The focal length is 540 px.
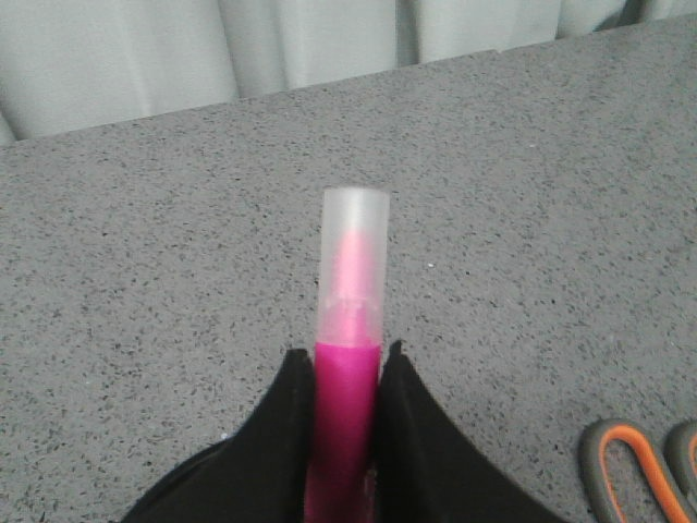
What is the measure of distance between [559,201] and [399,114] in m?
0.131

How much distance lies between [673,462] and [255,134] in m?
0.303

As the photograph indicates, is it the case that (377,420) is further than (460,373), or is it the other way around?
(460,373)

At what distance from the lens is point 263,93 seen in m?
0.433

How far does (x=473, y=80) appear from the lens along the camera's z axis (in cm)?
42.9

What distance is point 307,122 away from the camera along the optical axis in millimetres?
390

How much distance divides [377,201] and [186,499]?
0.061 meters

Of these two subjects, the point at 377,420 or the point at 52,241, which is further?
the point at 52,241

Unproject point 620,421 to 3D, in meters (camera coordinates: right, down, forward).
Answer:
(0.116, 0.078, 0.233)

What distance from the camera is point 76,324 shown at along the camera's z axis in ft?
0.897

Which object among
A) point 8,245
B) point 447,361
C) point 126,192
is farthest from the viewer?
point 126,192

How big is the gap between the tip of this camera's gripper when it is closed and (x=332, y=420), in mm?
19

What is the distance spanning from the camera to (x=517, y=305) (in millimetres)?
284

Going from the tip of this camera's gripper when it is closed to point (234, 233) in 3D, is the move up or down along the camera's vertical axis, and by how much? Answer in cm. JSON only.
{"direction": "up", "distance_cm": 3.7}

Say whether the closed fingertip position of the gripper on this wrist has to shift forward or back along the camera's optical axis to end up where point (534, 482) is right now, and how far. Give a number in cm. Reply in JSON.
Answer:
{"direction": "forward", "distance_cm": 10.9}

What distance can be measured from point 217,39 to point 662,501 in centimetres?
36.0

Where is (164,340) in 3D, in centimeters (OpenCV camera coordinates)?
(-9.1, 5.0, 26.8)

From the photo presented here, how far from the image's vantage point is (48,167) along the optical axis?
1.155 ft

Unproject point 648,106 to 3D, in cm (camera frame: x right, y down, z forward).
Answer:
(22.5, -10.1, 40.8)

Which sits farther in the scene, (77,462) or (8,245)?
(8,245)

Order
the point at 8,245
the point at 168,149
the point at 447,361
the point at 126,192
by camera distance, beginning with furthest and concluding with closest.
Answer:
the point at 168,149, the point at 126,192, the point at 8,245, the point at 447,361

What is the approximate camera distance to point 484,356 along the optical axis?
0.264 metres

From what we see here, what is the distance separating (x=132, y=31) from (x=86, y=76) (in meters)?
0.062

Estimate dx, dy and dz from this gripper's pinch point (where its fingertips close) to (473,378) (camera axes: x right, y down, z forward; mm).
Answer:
(59, 33, 139)

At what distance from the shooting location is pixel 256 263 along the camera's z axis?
302 millimetres

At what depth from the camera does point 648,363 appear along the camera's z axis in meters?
0.263

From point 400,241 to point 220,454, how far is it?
0.245 m
